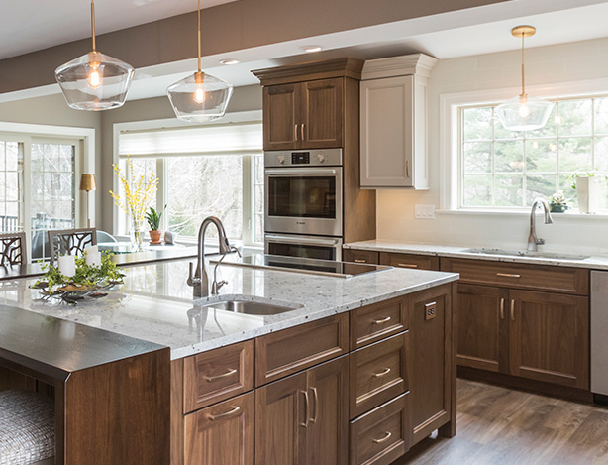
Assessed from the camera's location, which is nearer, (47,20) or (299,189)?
(47,20)

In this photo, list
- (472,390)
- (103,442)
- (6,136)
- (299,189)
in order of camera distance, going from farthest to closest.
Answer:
(6,136) > (299,189) > (472,390) > (103,442)

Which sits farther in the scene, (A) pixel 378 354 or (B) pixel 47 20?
(B) pixel 47 20

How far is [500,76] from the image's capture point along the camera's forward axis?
5.42 metres

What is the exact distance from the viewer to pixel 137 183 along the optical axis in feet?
26.8

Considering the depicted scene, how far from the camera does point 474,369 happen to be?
16.2 feet

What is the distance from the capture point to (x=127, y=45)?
4.37 metres

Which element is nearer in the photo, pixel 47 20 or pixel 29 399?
pixel 29 399

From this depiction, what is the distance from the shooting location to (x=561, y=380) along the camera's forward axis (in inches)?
178

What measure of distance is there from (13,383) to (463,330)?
3370 millimetres

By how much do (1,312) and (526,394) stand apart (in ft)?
11.7

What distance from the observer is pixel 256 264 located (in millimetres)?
3894

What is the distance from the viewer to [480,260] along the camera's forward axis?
4.84 metres

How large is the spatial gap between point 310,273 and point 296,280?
23 centimetres

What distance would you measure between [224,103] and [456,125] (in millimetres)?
2864

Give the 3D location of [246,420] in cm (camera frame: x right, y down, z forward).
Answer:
(-19, 62, 215)

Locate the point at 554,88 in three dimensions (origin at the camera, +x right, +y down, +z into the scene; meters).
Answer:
(1.76, -1.01, 5.21)

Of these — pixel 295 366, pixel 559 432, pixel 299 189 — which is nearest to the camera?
pixel 295 366

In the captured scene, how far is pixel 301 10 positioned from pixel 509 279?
2308 mm

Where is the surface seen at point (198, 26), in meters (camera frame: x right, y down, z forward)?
(-0.61, -1.16, 3.91)

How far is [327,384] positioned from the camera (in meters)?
2.56

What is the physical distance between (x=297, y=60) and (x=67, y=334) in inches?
156

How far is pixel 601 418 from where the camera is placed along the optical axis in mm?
4170
